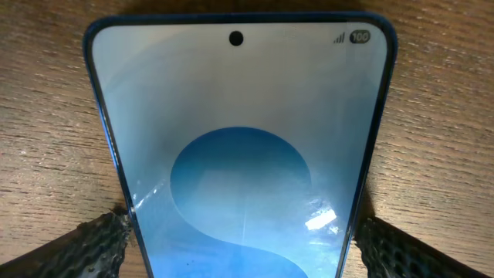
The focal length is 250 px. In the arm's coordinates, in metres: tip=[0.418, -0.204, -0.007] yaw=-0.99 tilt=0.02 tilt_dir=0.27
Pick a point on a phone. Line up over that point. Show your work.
Phone: at (241, 96)
Where the gripper would land: (244, 228)
Error right in the image ≈ -0.001 m
Error up in the image ≈ 0.053 m
Image right, in the arm's axes = (cos(yaw), sin(yaw)) = (cos(-0.99), sin(-0.99)) = (0.549, -0.836)
Image up, in the arm's axes = (-sin(yaw), cos(yaw)) = (0.836, 0.549)
Move = error right · image right + error up · image up = -0.001 · (0.549, -0.836) + 0.053 · (0.836, 0.549) = (0.044, 0.030) m
Target = tip + move = (0.418, -0.204) + (0.044, 0.030) = (0.462, -0.174) m
Distance to move = √(0.044² + 0.030²) = 0.053 m
Lined up before moving (within 0.02 m)? 0.053 ≥ 0.02, so no
